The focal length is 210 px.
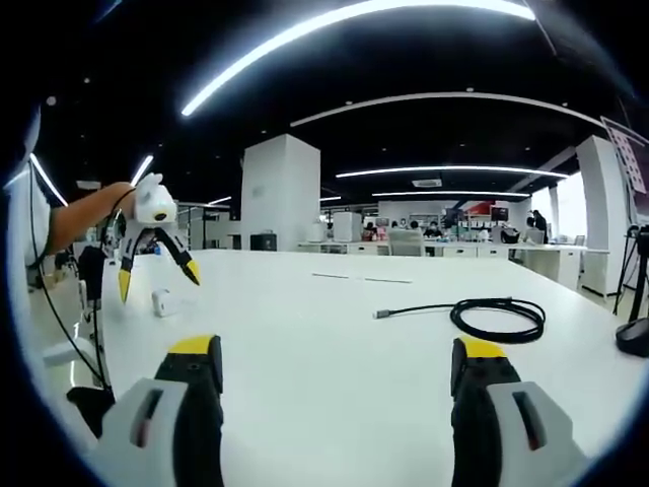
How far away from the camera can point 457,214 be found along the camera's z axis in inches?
199.66

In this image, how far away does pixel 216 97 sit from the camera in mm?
2056

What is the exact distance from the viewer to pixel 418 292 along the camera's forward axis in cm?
43.1

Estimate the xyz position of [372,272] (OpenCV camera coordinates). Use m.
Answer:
(0.123, 0.077, 0.699)

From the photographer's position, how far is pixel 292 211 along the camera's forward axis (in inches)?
134.37

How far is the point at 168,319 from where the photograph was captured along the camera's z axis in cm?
25.3

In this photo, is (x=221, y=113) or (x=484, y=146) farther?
(x=484, y=146)

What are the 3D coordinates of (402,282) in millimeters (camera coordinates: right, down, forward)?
(173, 87, 534)

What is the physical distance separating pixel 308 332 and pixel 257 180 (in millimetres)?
3761

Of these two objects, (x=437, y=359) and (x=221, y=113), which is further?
(x=221, y=113)

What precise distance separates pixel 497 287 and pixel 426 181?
5.24 meters

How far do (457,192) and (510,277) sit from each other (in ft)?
18.13

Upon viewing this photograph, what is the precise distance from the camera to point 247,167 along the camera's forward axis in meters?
3.60

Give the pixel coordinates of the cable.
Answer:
(487, 315)

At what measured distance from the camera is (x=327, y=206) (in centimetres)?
568.7

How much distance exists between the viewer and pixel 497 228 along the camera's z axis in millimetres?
2667

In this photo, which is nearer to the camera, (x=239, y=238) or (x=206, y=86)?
(x=206, y=86)

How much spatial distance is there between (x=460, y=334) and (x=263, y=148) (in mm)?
4026
